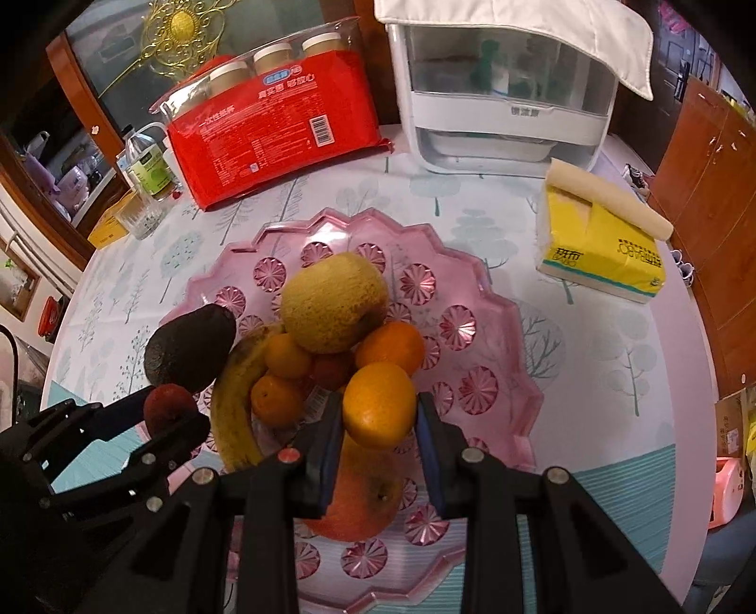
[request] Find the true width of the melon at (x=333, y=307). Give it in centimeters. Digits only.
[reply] 6.7
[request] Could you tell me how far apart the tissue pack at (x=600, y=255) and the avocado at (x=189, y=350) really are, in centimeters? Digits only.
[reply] 32.4
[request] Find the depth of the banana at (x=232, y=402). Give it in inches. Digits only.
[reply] 7.1
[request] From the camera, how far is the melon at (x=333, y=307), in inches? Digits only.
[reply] 6.3
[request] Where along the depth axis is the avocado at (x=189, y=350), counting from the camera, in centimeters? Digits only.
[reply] 16.1
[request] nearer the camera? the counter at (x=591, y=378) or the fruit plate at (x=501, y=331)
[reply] fruit plate
